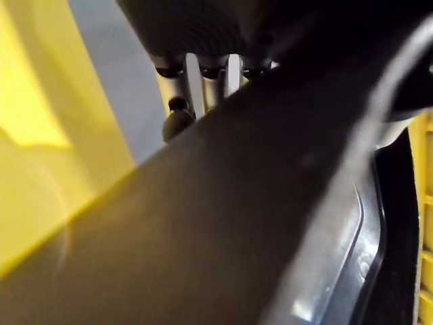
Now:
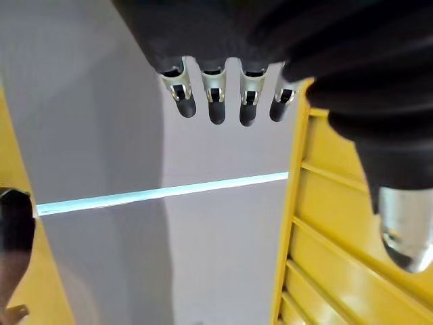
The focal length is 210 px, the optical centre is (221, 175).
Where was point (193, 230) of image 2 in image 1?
hidden
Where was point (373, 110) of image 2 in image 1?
on the gripper
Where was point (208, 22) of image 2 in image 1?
on the gripper
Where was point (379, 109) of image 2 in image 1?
on the gripper
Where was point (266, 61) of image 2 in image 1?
on the gripper
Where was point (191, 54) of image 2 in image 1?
on the gripper
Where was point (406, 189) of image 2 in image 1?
on the gripper
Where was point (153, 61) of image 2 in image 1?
on the gripper
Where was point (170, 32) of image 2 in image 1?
on the gripper
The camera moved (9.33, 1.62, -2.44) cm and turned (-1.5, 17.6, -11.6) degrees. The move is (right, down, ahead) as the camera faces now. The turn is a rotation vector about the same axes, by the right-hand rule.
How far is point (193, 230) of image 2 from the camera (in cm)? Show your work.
In image 1: hidden, so can't triangulate
Depth ~ 78.1 cm
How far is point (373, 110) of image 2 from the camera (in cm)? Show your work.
In image 1: it moves with the camera, so can't triangulate
Depth ~ 6.0 cm
